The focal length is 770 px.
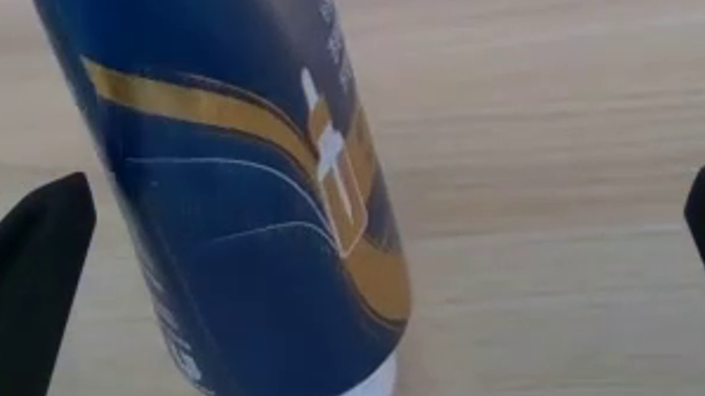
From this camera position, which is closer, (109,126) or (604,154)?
(109,126)

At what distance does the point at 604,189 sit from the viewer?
236 mm

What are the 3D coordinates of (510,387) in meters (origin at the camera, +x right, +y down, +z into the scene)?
(0.039, 0.047, 0.189)

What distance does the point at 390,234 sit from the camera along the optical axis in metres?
0.16

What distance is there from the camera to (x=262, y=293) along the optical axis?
13.7cm

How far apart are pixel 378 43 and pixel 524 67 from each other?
6.0 cm

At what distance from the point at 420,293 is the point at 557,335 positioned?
0.04 metres

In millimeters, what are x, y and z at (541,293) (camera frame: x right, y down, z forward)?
(51, 26, 210)

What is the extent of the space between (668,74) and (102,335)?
0.21 meters

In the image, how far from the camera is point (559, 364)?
0.19m

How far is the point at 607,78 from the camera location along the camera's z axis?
27.8 centimetres

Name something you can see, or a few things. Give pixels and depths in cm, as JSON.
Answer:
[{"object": "tube", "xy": [225, 111], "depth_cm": 11.4}]

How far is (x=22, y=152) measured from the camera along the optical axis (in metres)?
0.29

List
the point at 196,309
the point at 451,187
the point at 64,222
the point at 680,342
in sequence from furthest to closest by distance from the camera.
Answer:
the point at 451,187 → the point at 680,342 → the point at 196,309 → the point at 64,222

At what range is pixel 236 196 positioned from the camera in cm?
12.3

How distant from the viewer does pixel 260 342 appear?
0.477 feet

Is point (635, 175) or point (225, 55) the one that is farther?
point (635, 175)

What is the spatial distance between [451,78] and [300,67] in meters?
0.17
